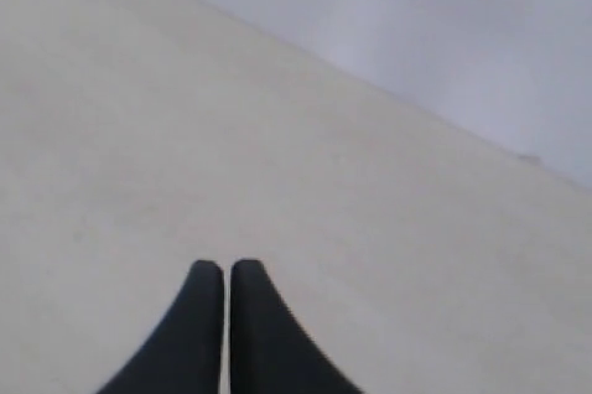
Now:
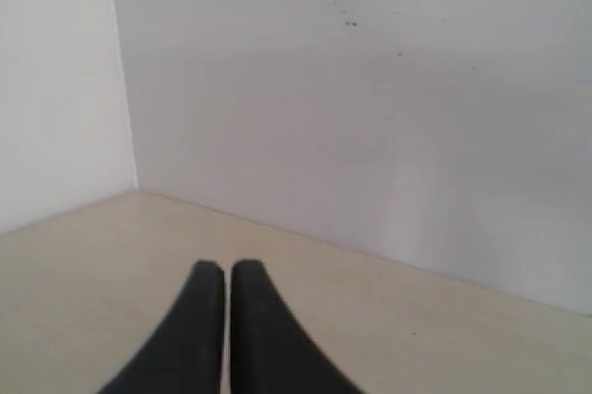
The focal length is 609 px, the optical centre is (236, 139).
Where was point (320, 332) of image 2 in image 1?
[239, 144]
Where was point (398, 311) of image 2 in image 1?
[326, 129]
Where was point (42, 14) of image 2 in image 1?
out of view
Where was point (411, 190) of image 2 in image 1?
out of view
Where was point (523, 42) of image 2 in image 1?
out of view
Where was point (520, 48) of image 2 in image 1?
out of view
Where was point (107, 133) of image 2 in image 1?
out of view
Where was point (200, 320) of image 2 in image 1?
on the gripper
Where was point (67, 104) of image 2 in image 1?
out of view
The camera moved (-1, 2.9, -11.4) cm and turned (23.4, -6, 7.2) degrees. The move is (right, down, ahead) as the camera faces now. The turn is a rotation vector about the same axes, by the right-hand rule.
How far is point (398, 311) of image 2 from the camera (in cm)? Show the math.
Match in image 1: (326, 129)
Lens distortion: small
Corrected for the turn = (326, 129) rotated by (-23.4, 6, -7.2) degrees = (418, 376)
Shift in y = 376 − 311 = 65 px
Pixels from centre = 376 − 139 = 237 px
Depth = (focal length × move down − pixels from centre × move ahead) / shift = (609 × 2.9 − 237 × (-11.4)) / 65 = (1766.1 − (-2701.8)) / 65 = 4467.9 / 65 = 68.7 cm
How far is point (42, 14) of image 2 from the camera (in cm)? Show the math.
Match in image 1: out of view, so can't triangulate
Estimated depth ≈ 101.6 cm
